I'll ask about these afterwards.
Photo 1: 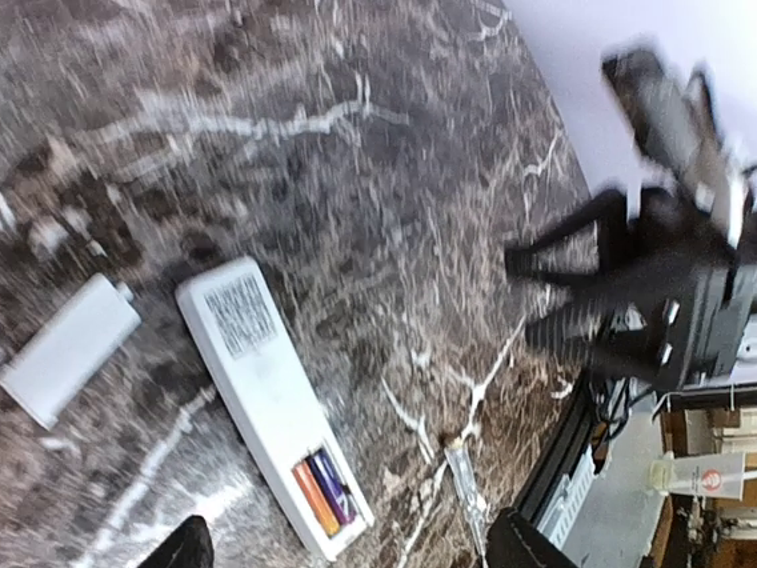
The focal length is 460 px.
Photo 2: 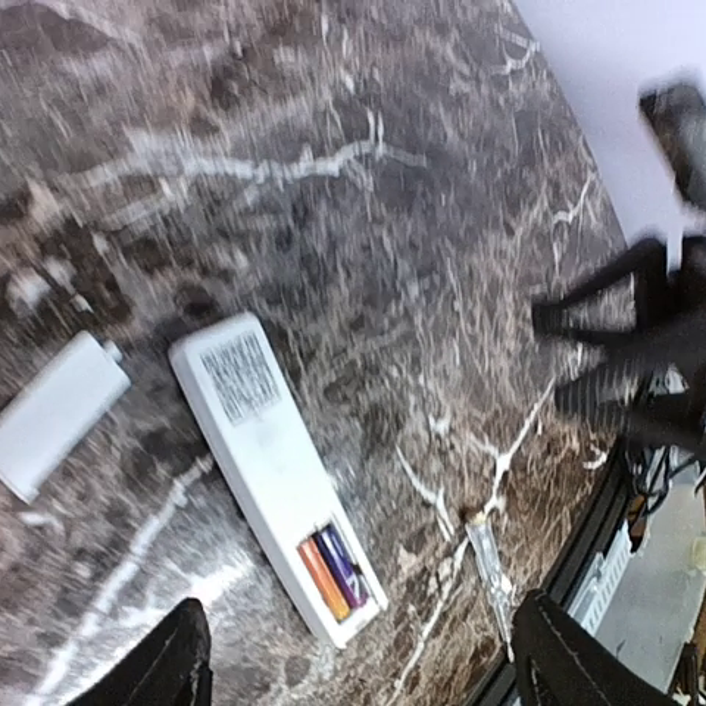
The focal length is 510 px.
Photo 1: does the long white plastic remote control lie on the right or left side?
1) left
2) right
1
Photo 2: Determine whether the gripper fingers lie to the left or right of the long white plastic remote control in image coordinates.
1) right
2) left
1
